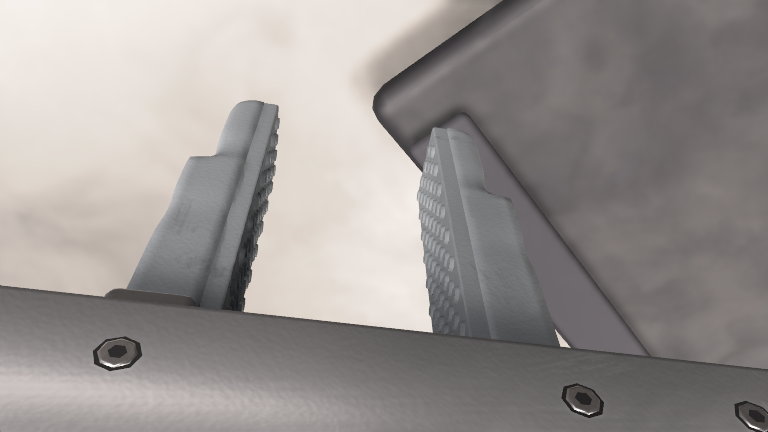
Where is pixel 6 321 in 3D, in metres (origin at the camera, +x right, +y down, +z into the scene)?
(-0.040, 0.011, 0.070)

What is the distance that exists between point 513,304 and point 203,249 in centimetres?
5.0

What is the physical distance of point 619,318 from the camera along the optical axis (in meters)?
0.29

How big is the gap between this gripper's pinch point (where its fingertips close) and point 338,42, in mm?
88

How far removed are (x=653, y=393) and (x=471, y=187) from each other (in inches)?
2.59

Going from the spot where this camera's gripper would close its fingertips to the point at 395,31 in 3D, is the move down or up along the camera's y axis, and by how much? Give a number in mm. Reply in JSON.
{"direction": "up", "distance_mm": 50}

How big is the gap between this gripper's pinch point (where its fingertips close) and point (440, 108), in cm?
7.9

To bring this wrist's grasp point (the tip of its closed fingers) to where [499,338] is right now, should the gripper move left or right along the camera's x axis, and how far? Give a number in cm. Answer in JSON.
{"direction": "right", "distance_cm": 2.5}

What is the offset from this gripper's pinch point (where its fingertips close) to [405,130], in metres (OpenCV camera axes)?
(0.016, -0.015, 0.076)

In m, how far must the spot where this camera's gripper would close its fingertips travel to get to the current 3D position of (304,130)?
0.10

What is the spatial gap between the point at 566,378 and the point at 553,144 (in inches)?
6.94

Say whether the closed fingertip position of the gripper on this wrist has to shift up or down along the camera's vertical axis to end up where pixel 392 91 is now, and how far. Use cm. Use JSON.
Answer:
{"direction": "up", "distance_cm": 2.8}

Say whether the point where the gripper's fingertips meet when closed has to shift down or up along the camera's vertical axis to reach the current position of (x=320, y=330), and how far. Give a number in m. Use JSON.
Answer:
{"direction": "down", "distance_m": 0.029}

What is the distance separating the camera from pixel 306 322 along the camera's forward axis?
0.08 metres

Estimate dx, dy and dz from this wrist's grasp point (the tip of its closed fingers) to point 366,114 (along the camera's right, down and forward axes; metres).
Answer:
(0.001, -0.023, 0.092)

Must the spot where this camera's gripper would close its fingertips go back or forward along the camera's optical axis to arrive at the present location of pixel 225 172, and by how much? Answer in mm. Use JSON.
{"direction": "back", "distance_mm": 38}

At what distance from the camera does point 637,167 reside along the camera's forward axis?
0.25 meters

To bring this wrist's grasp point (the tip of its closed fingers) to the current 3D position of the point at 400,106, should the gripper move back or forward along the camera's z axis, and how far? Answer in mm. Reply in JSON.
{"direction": "forward", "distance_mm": 71}

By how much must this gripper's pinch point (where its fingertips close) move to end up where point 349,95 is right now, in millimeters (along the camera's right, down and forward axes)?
(-5, -29, 87)

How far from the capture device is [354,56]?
24.1 centimetres
